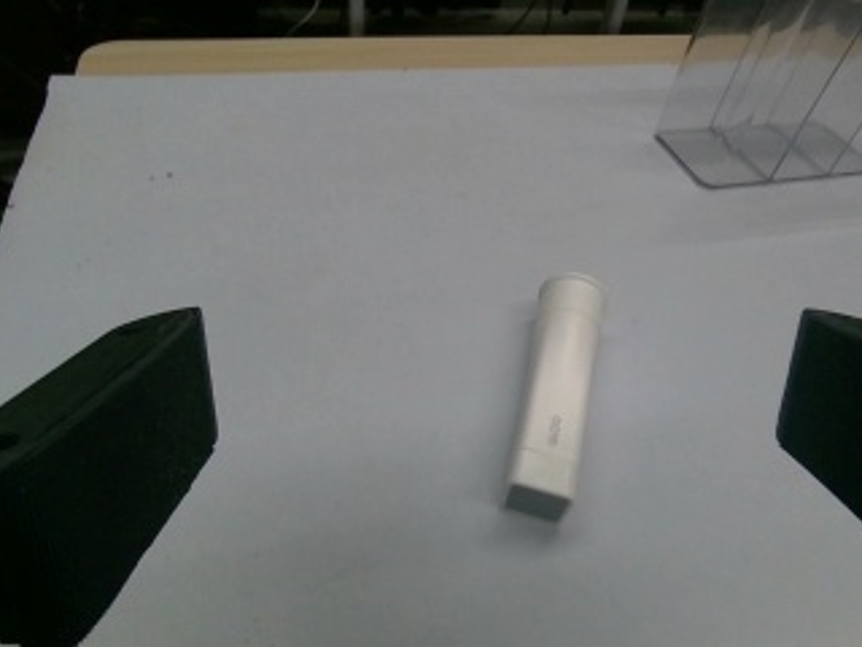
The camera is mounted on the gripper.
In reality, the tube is 2 cm wide.
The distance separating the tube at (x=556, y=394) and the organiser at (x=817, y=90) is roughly 23 cm.
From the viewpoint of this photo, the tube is 19 cm away.
